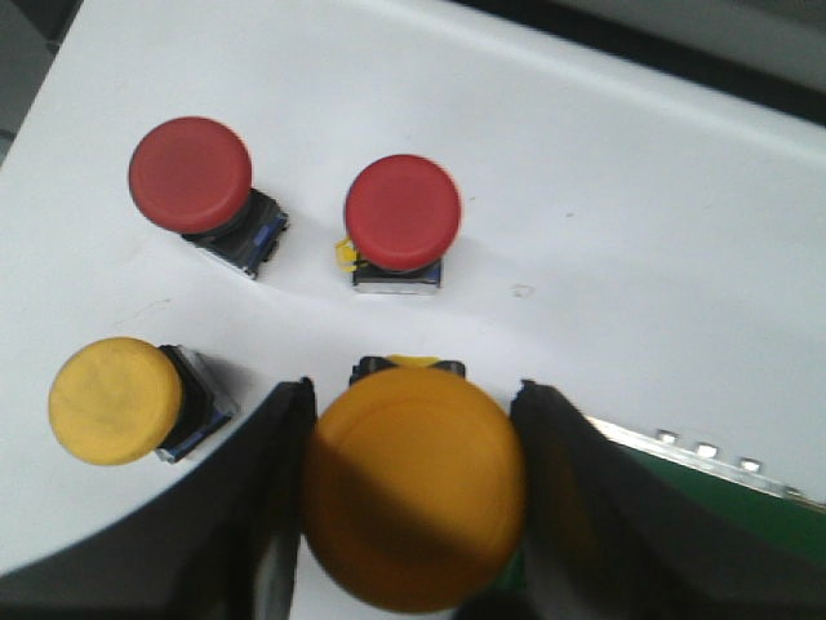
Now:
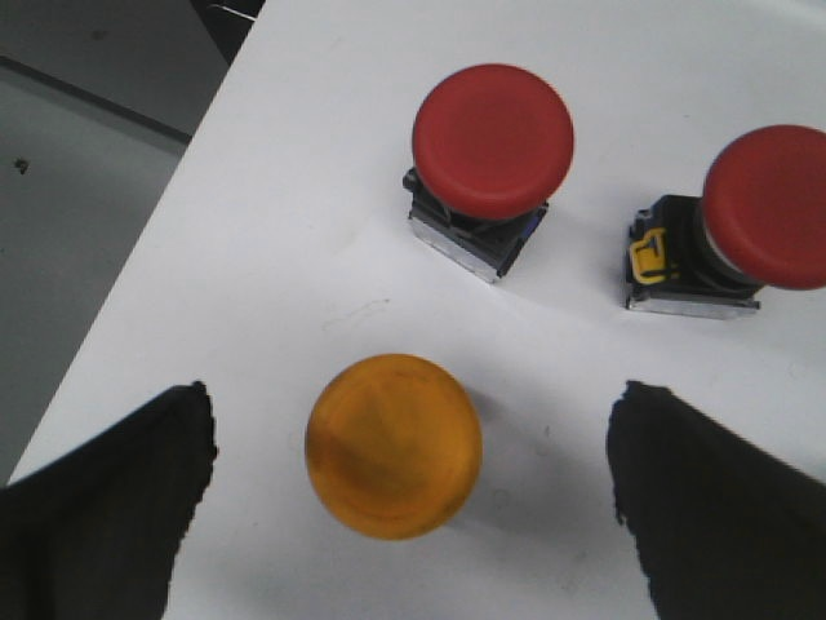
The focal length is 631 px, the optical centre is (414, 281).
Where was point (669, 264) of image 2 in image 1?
[360, 257]
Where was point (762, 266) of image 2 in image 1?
[375, 254]
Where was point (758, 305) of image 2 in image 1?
[439, 282]
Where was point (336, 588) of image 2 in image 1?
hidden
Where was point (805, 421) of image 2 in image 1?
[492, 367]
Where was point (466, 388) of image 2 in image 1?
[234, 364]
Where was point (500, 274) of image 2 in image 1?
[249, 273]
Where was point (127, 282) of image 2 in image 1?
out of view
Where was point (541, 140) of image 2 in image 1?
[221, 173]
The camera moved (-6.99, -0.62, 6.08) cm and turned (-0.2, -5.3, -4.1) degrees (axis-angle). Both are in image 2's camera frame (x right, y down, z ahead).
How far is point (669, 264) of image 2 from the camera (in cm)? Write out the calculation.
Same point in image 1: (360, 257)
Lens distortion: small
With the camera's turn undone = (360, 257) rotated by (0.2, 5.3, 4.1) degrees = (420, 253)
Shift in x = 420 − 669 = -249 px
Pixels from centre = 420 − 414 = 6 px
Depth = (focal length × move right − pixels from centre × move ahead) ÷ shift = (631 × (-6.99) − 6 × 6.08) ÷ (-249) = (-4410.69 − 36.48) ÷ (-249) = -4447.17 ÷ (-249) = 17.9 cm
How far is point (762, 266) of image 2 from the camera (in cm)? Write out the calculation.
Same point in image 1: (375, 254)
Lens distortion: small
With the camera's turn undone = (375, 254) rotated by (0.2, 5.3, 4.1) degrees = (435, 251)
Shift in x = 435 − 762 = -327 px
Pixels from centre = 435 − 414 = 21 px
Depth = (focal length × move right − pixels from centre × move ahead) ÷ shift = (631 × (-6.99) − 21 × 6.08) ÷ (-327) = (-4410.69 − 127.68) ÷ (-327) = -4538.37 ÷ (-327) = 13.9 cm
